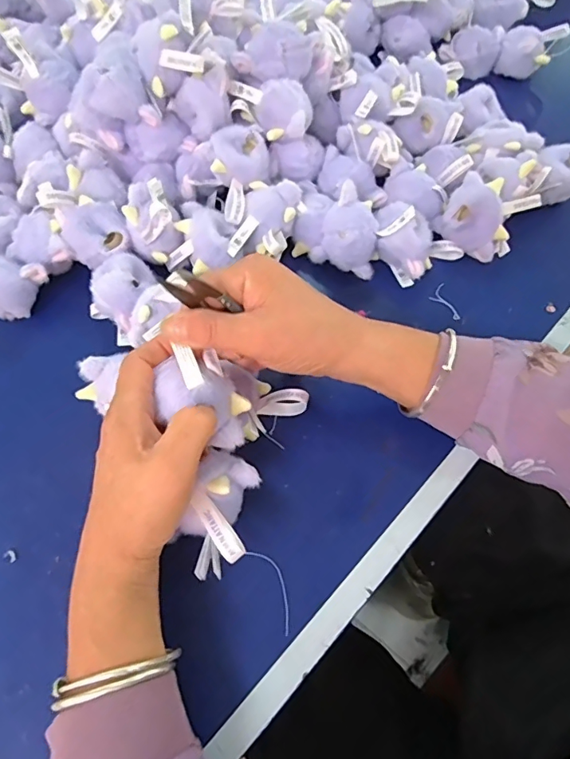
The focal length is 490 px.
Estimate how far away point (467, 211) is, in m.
0.420
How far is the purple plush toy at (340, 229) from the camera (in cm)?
44.0
